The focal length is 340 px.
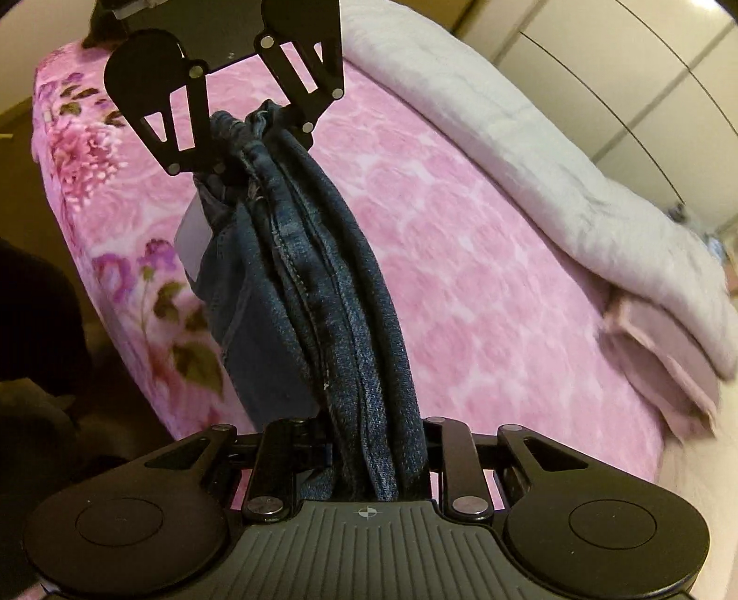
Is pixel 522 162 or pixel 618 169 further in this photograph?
pixel 618 169

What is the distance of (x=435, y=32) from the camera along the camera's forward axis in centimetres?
103.9

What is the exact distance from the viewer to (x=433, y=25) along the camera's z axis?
1119 mm

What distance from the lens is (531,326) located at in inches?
25.07

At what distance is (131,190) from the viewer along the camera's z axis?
428 mm

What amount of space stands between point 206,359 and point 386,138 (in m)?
0.616

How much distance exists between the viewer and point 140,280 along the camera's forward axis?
1.258 ft

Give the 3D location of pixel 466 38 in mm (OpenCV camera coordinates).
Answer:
(564, -1508, 1530)

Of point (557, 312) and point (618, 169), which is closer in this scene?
point (557, 312)

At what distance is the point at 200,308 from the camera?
39.9 cm

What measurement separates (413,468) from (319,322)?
1.97 inches

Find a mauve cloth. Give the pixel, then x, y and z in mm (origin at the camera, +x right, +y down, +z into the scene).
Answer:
[658,362], at (718, 142, 631)

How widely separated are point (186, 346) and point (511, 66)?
2.024 m

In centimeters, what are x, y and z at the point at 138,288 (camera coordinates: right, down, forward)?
(-29.6, -1.8, 37.8)

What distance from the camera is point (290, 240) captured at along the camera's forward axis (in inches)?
4.37

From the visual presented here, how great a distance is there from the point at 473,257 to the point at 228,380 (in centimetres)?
49.4

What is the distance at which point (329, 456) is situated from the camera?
92 mm

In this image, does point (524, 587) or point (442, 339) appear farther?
point (442, 339)
